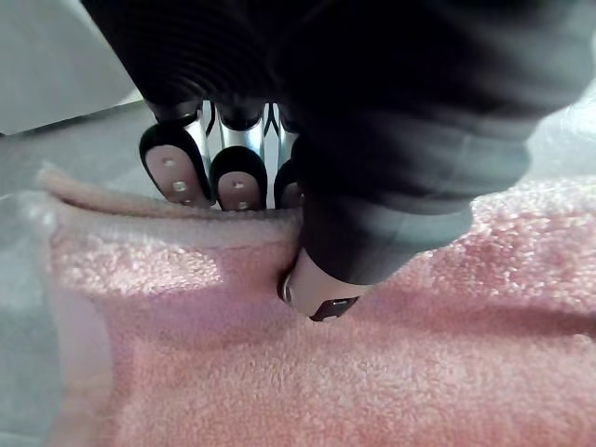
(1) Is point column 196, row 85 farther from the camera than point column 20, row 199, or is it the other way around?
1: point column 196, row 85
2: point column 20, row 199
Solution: 2
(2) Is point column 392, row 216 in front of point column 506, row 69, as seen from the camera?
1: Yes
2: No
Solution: 2
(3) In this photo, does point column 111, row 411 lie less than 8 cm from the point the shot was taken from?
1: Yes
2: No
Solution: 2
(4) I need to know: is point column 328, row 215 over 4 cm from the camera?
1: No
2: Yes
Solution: 2
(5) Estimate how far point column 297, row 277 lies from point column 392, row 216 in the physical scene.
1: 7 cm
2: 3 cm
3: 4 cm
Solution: 3
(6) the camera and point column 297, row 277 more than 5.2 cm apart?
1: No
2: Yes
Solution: 2
